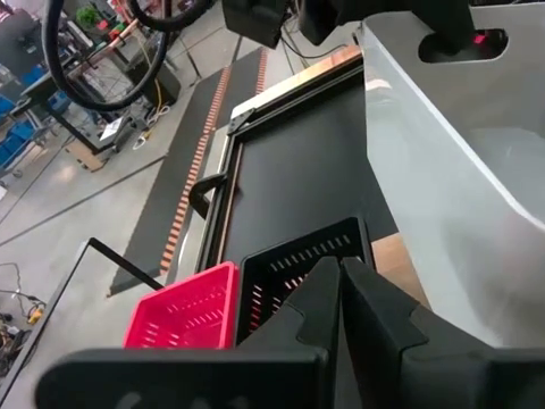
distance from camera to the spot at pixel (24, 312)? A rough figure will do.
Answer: around 2.8 meters
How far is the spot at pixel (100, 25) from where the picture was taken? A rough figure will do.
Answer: around 4.0 meters
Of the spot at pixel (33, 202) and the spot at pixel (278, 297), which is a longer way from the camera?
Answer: the spot at pixel (33, 202)
